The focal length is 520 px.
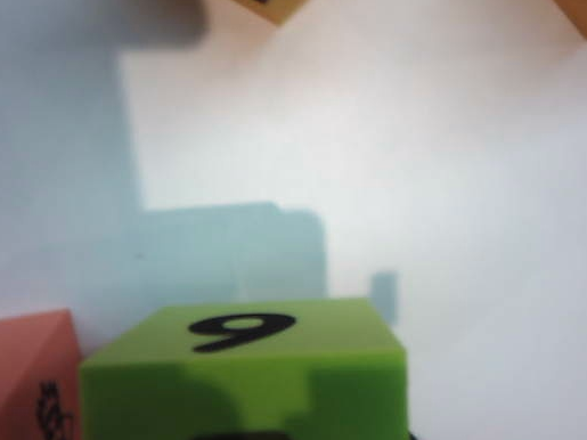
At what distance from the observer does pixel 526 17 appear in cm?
14.3

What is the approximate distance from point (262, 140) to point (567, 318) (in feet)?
0.384

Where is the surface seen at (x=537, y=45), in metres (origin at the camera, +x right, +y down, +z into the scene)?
(0.069, -0.049, 0.146)

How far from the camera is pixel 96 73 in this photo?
132 millimetres

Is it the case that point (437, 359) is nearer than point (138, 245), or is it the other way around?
point (138, 245)

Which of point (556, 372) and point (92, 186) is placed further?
point (556, 372)

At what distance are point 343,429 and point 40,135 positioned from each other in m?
0.105

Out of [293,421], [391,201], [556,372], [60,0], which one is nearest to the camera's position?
[293,421]

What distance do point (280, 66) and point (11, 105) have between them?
67mm

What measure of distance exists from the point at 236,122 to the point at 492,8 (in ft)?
0.251

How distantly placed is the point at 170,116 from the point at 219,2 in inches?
1.22

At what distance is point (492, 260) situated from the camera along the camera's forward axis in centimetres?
16.1

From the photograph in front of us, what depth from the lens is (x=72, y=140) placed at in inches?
5.33

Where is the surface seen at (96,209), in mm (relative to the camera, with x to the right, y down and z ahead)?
(-52, -3, 140)

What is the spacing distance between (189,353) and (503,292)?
11.6 cm

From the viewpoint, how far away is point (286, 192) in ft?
0.480

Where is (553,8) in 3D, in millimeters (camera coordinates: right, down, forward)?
(72, -59, 144)

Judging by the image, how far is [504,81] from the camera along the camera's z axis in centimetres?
14.7

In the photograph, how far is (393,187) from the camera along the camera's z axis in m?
0.150

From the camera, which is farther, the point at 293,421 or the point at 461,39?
the point at 461,39

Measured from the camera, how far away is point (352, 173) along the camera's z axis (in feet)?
0.484

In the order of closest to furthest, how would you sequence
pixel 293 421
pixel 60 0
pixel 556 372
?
pixel 293 421 → pixel 60 0 → pixel 556 372

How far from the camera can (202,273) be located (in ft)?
0.488
